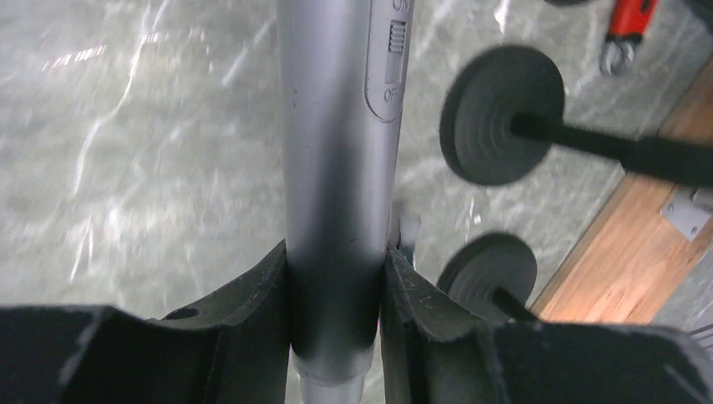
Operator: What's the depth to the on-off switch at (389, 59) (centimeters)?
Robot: 8.2
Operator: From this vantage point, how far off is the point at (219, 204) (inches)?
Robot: 9.2
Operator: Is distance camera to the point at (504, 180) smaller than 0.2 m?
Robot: no
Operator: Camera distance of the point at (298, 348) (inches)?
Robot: 4.7
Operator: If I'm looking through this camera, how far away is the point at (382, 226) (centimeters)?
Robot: 10.4
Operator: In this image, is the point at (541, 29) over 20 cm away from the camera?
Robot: yes
